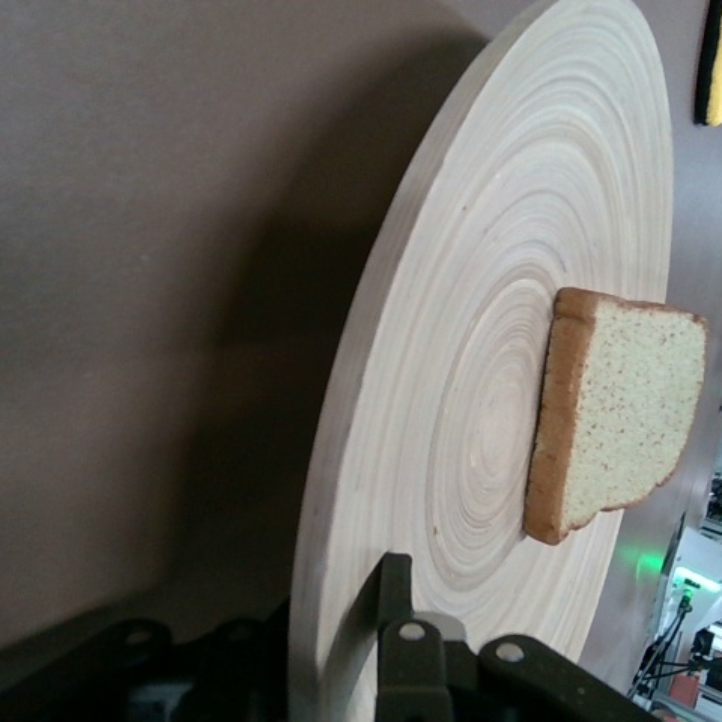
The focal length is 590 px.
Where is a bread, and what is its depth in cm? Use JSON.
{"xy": [618, 414], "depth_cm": 26.0}
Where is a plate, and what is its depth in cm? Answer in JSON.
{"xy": [513, 226], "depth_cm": 18.4}
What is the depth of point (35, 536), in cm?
10.5
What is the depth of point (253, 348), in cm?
13.8
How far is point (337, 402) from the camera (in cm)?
10.0
